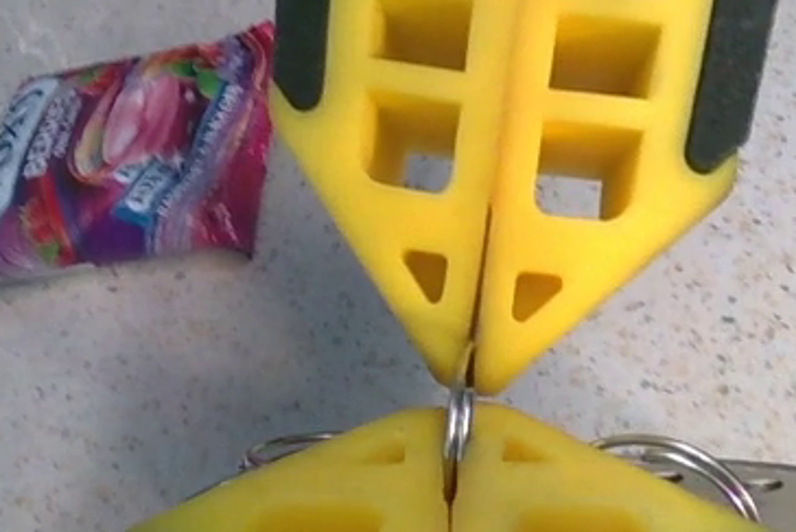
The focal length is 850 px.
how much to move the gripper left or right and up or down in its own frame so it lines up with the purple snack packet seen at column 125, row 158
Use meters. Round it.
Move the gripper 0.14 m left and 0.10 m down.
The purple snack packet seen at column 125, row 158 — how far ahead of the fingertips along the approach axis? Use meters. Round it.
0.25 m along the approach axis.
